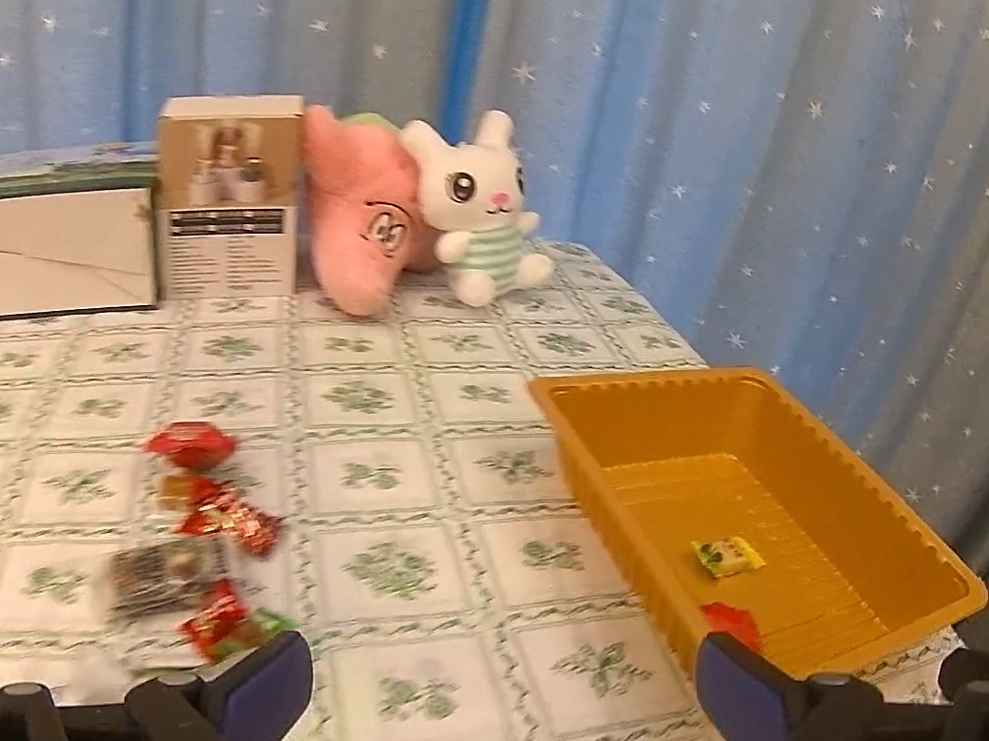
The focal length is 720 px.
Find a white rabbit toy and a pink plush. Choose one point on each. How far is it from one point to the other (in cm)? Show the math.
White rabbit toy: at (473, 182), depth: about 64.1 cm
Pink plush: at (372, 234), depth: about 65.4 cm
Offset across the image: about 10.8 cm
Depth offset = 65.4 - 64.1 = 1.3 cm
Total distance = sqrt(offset across the image^2 + depth offset^2) = sqrt(10.8^2 + 1.3^2) = 10.9 cm
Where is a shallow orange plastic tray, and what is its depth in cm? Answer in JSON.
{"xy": [669, 458], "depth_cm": 54.6}
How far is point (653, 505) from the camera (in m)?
0.503
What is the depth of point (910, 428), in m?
1.163
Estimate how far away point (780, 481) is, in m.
0.524
